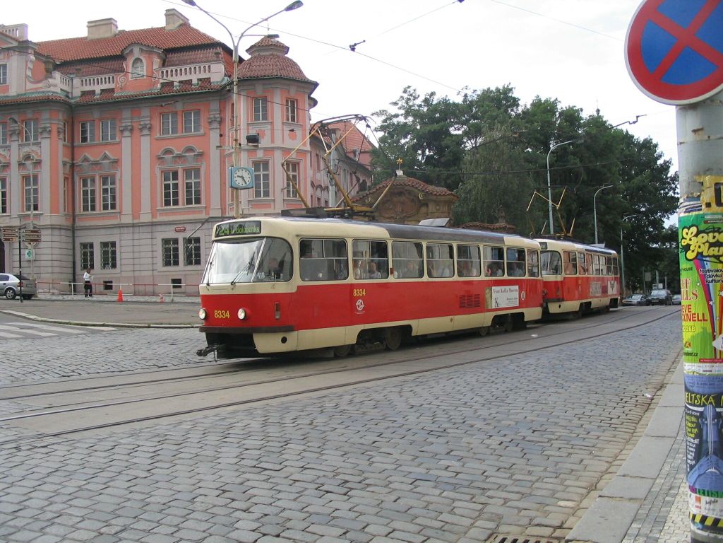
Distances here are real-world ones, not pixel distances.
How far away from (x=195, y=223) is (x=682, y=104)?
40.2 meters

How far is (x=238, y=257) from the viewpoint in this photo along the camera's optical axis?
42.1 ft

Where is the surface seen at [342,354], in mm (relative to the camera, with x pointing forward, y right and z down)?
(14445, -400, 1710)

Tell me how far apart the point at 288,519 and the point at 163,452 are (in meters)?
2.10

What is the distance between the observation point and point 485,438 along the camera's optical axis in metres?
6.64

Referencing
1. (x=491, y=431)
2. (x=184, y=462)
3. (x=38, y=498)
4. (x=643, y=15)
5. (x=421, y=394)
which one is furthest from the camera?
(x=421, y=394)

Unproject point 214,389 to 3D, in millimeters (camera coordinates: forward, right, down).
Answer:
(10062, -2104, 1688)

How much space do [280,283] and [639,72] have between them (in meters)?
9.76

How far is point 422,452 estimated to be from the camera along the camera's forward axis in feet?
20.2

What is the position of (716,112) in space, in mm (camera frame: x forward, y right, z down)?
(3268, 1658, -742)

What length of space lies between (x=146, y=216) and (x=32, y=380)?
32.8m

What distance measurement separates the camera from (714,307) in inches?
123

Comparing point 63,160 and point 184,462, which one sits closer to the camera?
point 184,462

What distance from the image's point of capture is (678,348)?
1459 centimetres

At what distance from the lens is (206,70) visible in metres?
41.7

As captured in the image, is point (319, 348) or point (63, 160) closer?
point (319, 348)

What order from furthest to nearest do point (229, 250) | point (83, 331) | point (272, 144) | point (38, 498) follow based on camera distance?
point (272, 144)
point (83, 331)
point (229, 250)
point (38, 498)

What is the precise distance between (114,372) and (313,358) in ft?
12.9

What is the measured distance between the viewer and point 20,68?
43250 mm

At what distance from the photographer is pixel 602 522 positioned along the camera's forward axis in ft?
14.0

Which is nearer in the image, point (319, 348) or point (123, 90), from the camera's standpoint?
point (319, 348)

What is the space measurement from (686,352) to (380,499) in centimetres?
248

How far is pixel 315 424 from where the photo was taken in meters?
7.30
